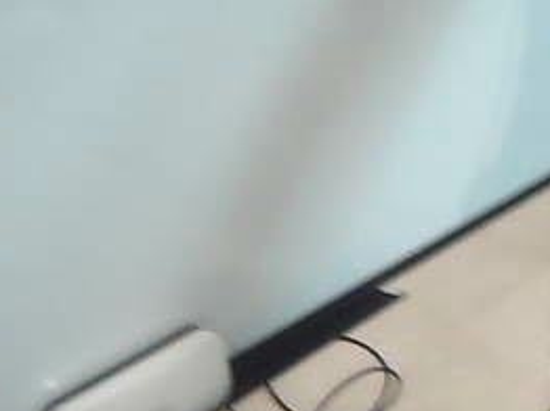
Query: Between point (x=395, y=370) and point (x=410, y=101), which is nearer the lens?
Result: Point (x=410, y=101) is closer to the camera.
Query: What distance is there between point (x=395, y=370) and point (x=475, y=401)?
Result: It's about 6.5 inches.
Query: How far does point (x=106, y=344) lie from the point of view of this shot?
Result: The camera is 25.6 inches from point (x=106, y=344).
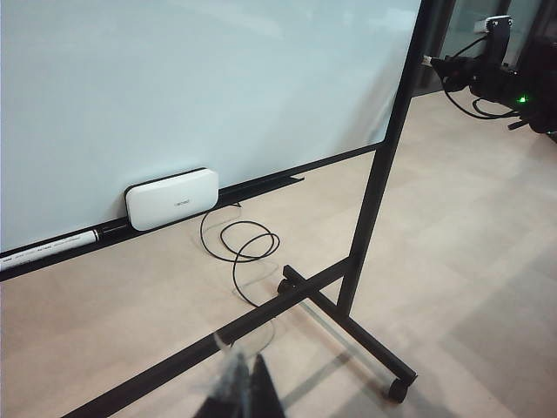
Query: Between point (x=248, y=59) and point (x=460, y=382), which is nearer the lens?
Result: Point (x=248, y=59) is closer to the camera.
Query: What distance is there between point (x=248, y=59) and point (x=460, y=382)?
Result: It's about 42.8 inches.
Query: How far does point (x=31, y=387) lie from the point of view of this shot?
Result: The camera is 40.5 inches from point (x=31, y=387).
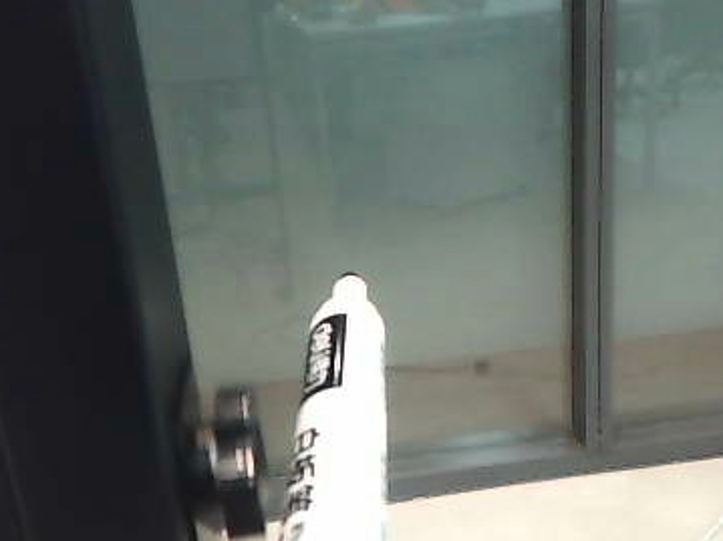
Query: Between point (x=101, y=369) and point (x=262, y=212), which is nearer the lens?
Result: Point (x=101, y=369) is closer to the camera.
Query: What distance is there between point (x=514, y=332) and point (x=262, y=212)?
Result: It's about 19.4 inches.
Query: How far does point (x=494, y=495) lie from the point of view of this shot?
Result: The camera is 70.0 inches from point (x=494, y=495).
